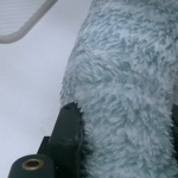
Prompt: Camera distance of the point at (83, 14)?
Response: 18.9 cm.

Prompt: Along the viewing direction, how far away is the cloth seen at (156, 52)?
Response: 8.6 cm.

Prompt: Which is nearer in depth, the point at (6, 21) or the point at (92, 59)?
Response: The point at (92, 59).

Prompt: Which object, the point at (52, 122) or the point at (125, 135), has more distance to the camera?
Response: The point at (52, 122).

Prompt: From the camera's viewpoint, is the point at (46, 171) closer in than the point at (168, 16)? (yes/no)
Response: Yes.

